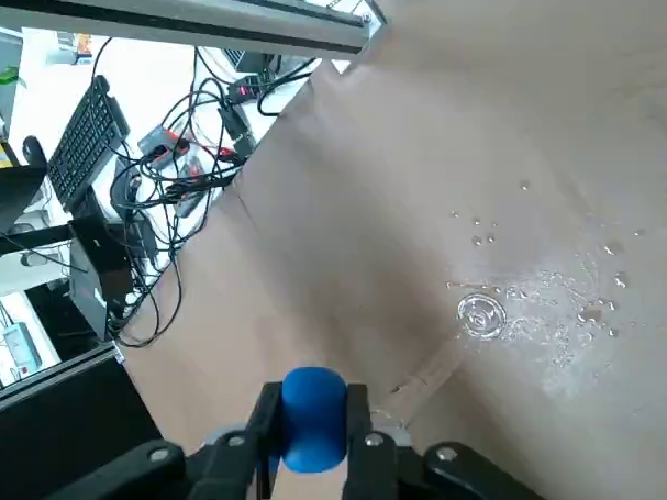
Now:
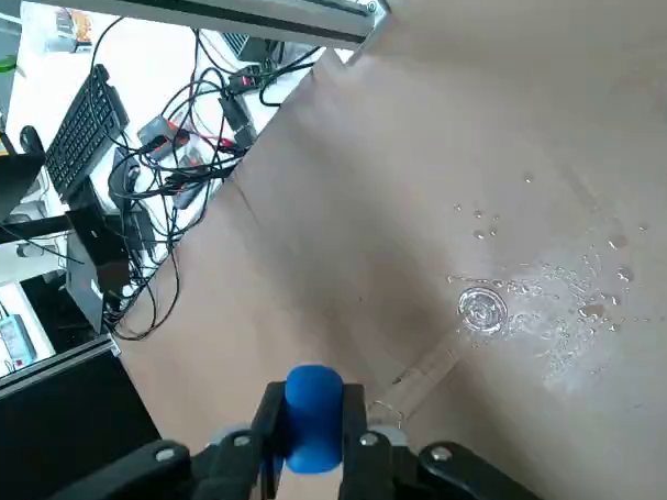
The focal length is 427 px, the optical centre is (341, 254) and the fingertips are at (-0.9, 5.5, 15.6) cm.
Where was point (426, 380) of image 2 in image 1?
[426, 387]
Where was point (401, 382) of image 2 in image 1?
[400, 391]
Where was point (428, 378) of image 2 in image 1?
[427, 385]
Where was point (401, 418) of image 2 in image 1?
[400, 426]
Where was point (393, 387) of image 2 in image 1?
[392, 396]
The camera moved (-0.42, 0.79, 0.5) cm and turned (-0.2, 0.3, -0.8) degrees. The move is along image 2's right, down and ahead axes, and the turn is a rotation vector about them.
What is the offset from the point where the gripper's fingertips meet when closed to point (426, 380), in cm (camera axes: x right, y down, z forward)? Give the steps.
Same point in image 1: (426, 387)
Lens distortion: small
With the camera's turn undone = (426, 387) rotated by (0.2, -0.3, 0.8) degrees = (422, 386)
Parallax in y = 386 − 380 = 6 px, too small to triangulate
Depth by eye ≈ 39.0 cm
Right of the camera ≈ 7.9 cm
Down from the camera ≈ 11.6 cm
Offset = (right, down, depth) − fingertips = (7.9, 11.6, 39.0) − (-0.9, 5.5, 15.6) = (8.8, 6.1, 23.4) cm
Is that point where the fingertips would close? no
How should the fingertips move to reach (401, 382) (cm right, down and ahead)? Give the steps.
Same point in image 1: (400, 391)
Lens distortion: small
With the camera's turn undone = (400, 391) rotated by (0.2, -0.3, 0.8) degrees = (396, 390)
Parallax in y = 390 − 382 = 8 px, too small to triangulate
Depth by eye ≈ 37.7 cm
Right of the camera = (x − centre x) × depth / focal length = (401 − 341) × 37.7 / 427 = 5.3 cm
Down from the camera = (y − centre y) × depth / focal length = (382 − 254) × 37.7 / 427 = 11.3 cm
Offset = (right, down, depth) − fingertips = (5.3, 11.3, 37.7) − (-0.9, 5.5, 15.6) = (6.2, 5.8, 22.1) cm
Is that point where the fingertips would close? no
